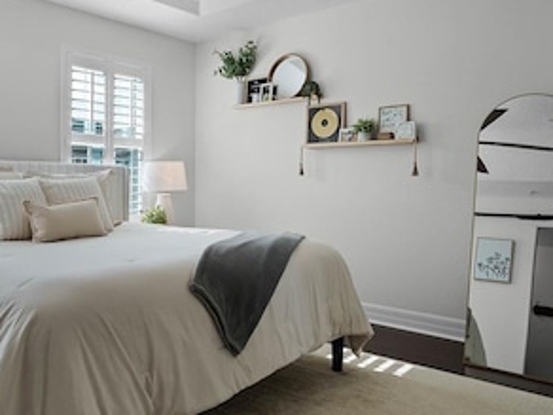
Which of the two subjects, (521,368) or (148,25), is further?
(148,25)

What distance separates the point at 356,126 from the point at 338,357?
2.01m

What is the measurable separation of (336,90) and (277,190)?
3.54ft

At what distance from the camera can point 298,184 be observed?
496 cm

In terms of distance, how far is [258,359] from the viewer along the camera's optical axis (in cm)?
242

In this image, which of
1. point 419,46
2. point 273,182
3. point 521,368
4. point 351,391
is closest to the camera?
point 351,391

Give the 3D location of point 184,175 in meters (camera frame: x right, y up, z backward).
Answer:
(-0.91, 0.32, -5.05)

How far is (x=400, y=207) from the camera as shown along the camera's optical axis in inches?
175

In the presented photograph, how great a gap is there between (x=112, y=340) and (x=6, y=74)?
10.0ft

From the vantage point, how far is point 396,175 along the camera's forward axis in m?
4.45

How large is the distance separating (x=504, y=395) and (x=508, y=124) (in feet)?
5.84

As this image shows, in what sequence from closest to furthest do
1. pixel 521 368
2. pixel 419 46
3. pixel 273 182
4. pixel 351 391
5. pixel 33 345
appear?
pixel 33 345 < pixel 351 391 < pixel 521 368 < pixel 419 46 < pixel 273 182

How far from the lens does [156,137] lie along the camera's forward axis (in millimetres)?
5251

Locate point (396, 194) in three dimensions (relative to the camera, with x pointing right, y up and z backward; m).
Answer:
(0.93, 0.12, -4.46)

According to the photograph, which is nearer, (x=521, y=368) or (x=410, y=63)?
(x=521, y=368)

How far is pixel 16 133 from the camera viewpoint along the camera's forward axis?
3975mm

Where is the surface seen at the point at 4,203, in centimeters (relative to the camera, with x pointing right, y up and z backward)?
(-162, 2, -296)

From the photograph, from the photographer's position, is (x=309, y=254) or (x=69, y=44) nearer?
(x=309, y=254)

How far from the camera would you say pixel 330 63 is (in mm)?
4720

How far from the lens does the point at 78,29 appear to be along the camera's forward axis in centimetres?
441

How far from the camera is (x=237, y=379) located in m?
2.28

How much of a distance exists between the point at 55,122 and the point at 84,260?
253 cm

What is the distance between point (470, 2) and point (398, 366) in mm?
2651
